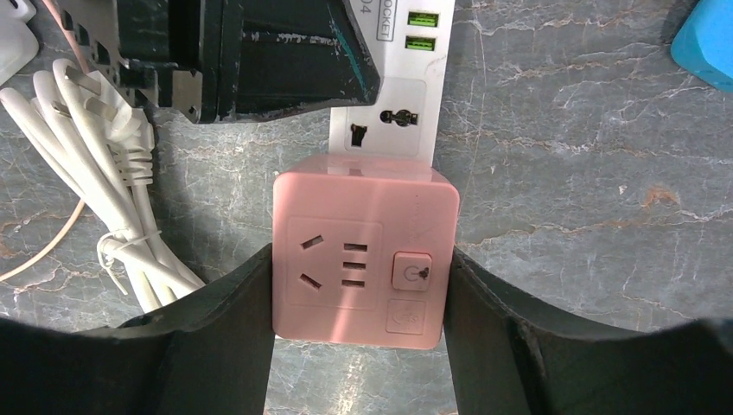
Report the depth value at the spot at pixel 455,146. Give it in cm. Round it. Around 20 cm.
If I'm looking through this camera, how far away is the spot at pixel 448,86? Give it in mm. Around 191 mm.
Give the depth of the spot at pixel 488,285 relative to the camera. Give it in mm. Around 98 mm.
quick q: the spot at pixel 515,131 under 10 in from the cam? Yes.
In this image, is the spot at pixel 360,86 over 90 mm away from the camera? Yes.
